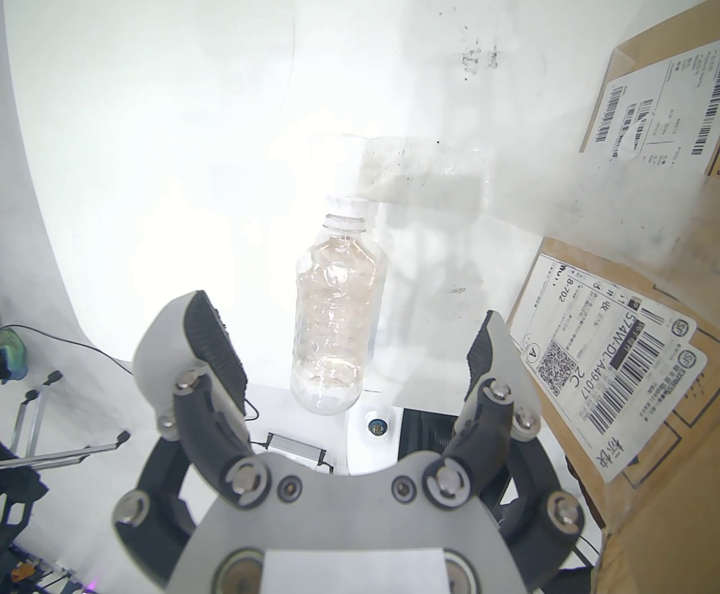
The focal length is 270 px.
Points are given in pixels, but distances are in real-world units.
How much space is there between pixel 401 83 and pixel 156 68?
18.8cm

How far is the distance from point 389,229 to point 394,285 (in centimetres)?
5.0

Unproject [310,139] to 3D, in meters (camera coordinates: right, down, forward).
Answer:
(-0.030, -0.121, 0.201)

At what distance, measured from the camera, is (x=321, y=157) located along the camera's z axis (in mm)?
206

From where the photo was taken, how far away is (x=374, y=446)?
2.356 feet

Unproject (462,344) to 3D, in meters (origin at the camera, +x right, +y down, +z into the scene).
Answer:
(0.109, 0.044, 0.258)

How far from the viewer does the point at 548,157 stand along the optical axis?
0.602 feet

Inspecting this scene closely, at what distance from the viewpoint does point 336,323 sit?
0.663 ft

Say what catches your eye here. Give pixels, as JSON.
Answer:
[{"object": "clear bottle", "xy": [337, 322]}]

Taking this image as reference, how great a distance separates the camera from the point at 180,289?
273 millimetres

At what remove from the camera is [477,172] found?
0.196 meters

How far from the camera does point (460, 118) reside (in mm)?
184

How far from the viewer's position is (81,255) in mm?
272

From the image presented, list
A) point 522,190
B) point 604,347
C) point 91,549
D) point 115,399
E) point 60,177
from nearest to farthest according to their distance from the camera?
point 604,347
point 522,190
point 60,177
point 115,399
point 91,549

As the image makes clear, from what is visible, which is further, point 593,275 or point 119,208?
point 119,208

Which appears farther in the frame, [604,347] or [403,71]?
[403,71]

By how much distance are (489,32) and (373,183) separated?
12.1cm

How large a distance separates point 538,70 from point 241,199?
0.237m
